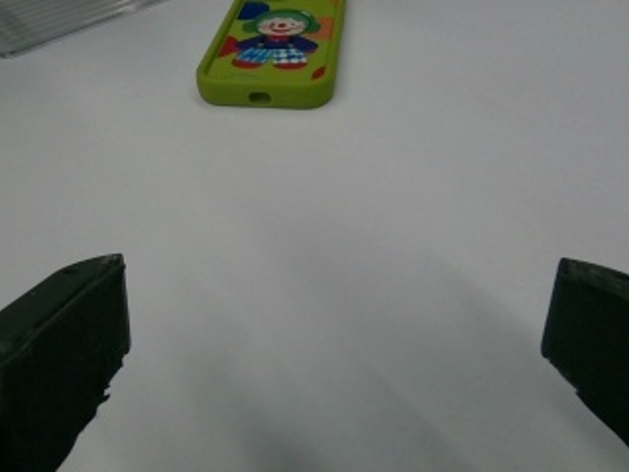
**Question:** Which is nearest the camera out of the point at (52,40) and the point at (230,354)?
[A] the point at (230,354)
[B] the point at (52,40)
**Answer:** A

**Question:** Compute the depth of the point at (122,380) in camera coordinates.
[A] 6.3cm
[B] 2.9cm
[C] 13.6cm
**Answer:** C

**Question:** What's the as-the-crow-flies distance from the point at (394,75) to the point at (317,174)?
[A] 6.6cm
[B] 13.1cm
[C] 4.7cm
[D] 9.3cm
**Answer:** D

**Question:** Say which is more distant from the camera: the point at (266,197) or the point at (20,321).
[A] the point at (266,197)
[B] the point at (20,321)
**Answer:** A

**Question:** How far does the camera sit from the point at (317,174)?
[A] 12.4cm
[B] 19.6cm
**Answer:** B

